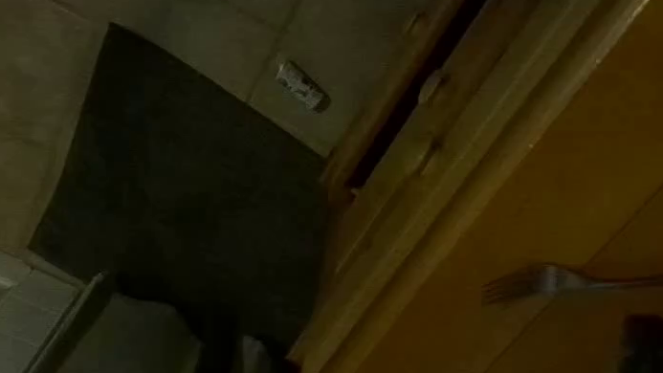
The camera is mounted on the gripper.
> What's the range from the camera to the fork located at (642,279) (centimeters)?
46.2 cm
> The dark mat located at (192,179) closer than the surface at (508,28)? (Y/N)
N
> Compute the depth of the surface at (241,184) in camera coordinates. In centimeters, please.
142.0 cm
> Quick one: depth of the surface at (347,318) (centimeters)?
64.3 cm
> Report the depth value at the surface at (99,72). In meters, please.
1.367 m
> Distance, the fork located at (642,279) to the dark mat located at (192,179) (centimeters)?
108.6 cm
